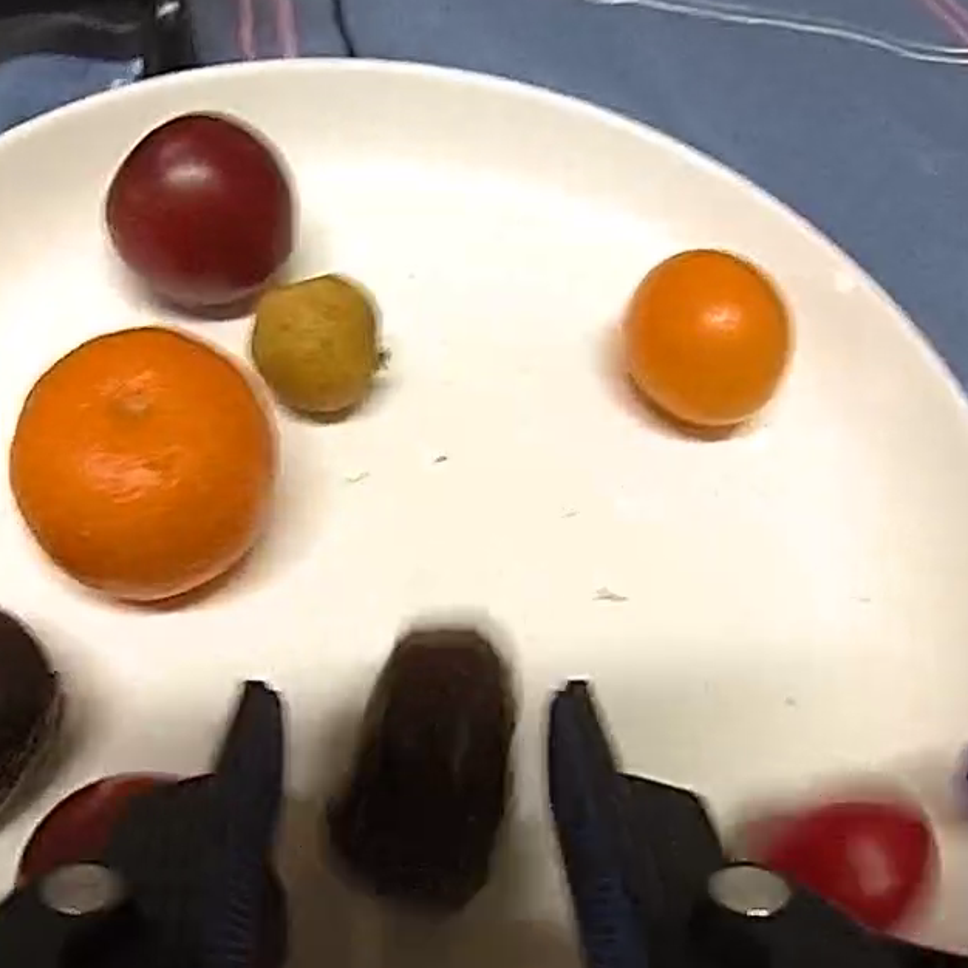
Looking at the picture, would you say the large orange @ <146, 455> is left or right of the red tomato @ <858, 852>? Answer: left
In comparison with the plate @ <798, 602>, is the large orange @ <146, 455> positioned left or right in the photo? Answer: left
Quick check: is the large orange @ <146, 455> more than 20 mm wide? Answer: yep
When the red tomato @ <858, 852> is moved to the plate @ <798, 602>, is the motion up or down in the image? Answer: up
